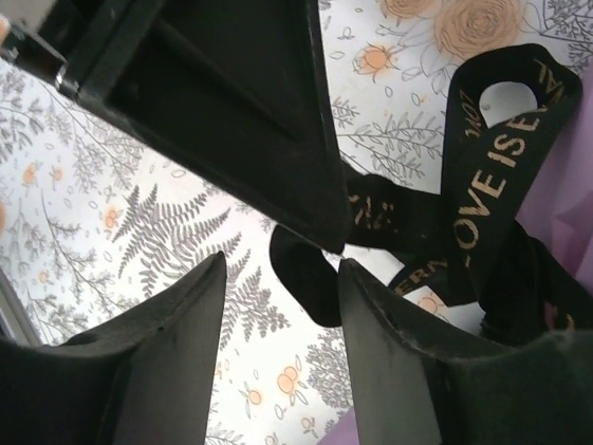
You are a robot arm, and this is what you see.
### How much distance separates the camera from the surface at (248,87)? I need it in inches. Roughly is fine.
4 inches

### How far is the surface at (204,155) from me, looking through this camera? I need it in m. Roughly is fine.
0.10 meters

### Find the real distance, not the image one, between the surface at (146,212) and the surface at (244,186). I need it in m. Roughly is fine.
0.22 meters

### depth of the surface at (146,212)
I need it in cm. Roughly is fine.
30 centimeters

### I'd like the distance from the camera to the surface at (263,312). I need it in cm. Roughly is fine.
26 centimeters

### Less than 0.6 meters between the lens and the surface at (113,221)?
yes

